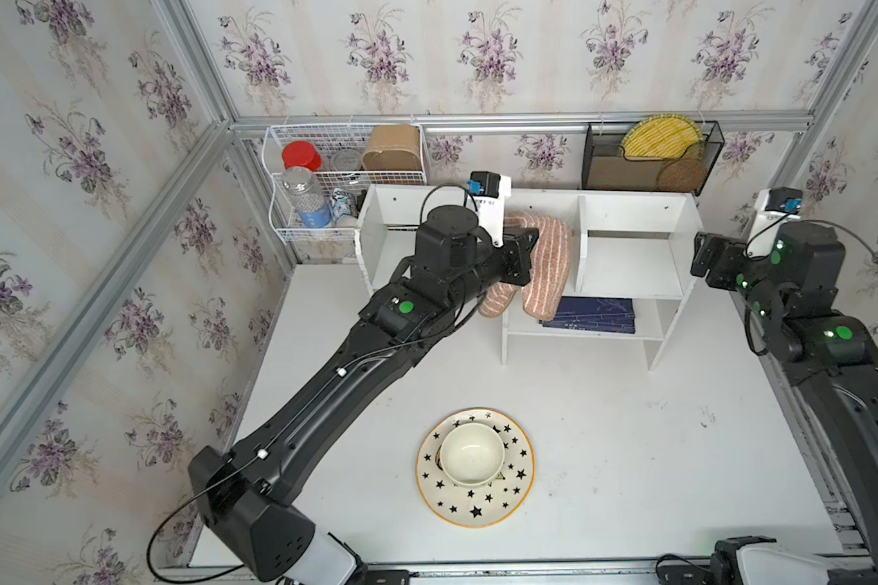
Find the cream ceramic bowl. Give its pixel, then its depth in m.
(472, 453), 0.872 m
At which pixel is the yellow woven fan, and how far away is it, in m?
(661, 135), 0.960 m
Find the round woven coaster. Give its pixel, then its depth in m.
(685, 173), 0.987 m
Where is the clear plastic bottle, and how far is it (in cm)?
(310, 206), 92.4 cm
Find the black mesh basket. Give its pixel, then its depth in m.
(605, 169), 0.984 m
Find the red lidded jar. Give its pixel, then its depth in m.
(301, 153), 0.934 m
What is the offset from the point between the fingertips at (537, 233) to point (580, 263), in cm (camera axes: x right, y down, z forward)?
8.0, 3.7, 9.6
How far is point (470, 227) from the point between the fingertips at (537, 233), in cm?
20.2
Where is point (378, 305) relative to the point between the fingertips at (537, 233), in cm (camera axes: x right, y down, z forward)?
-18.4, 10.4, -17.6
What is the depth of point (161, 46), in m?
0.79
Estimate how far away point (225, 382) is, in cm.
96.7
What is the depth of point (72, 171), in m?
0.63
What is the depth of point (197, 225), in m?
0.89
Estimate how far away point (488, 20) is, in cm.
85.5
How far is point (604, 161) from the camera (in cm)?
94.7
